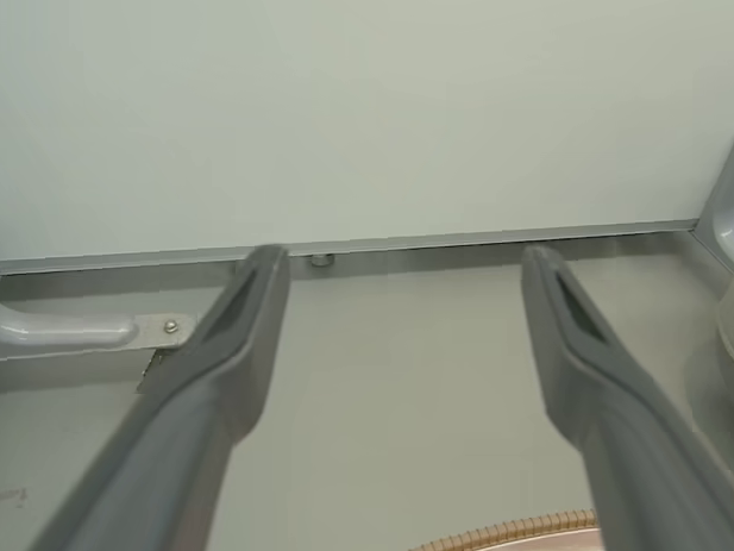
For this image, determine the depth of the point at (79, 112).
In camera coordinates, the point at (79, 112) has a depth of 57.2 centimetres.
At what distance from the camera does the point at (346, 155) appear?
The distance between the lens and the point at (346, 155) is 65.8 centimetres.
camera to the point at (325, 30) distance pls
The range from the camera to the point at (325, 30) is 55.8 centimetres.
